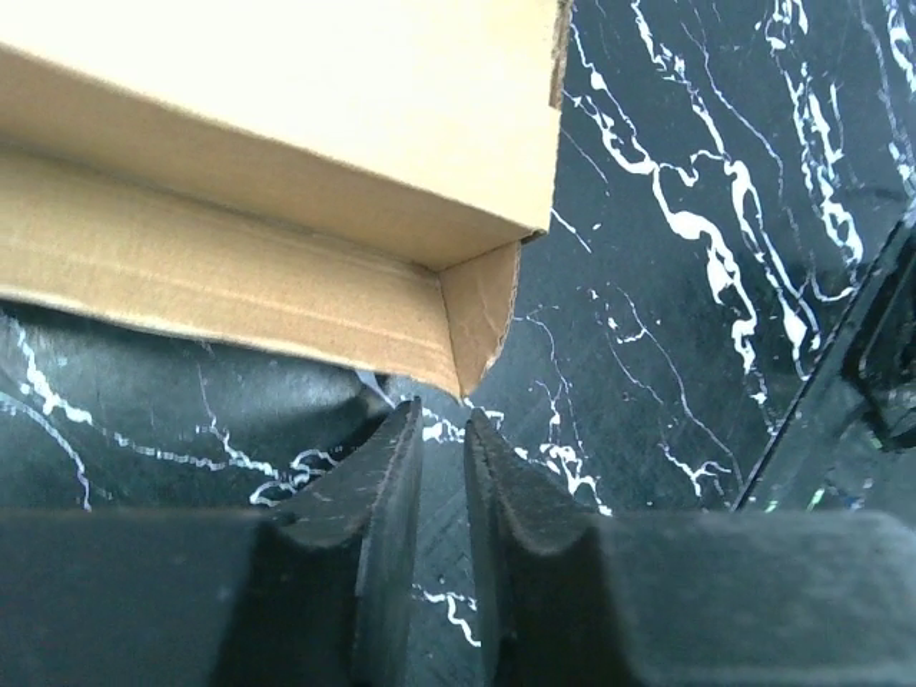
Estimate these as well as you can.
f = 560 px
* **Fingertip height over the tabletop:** 19 millimeters
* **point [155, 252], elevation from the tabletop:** 20 millimeters
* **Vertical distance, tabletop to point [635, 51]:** 0 millimeters
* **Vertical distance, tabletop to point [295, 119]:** 53 millimeters
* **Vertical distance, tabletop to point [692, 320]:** 0 millimeters
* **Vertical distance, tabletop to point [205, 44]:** 53 millimeters
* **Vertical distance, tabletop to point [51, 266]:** 23 millimeters
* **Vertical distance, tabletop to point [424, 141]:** 53 millimeters
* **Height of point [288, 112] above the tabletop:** 53 millimeters
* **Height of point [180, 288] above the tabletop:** 23 millimeters
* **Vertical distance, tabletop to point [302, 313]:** 23 millimeters
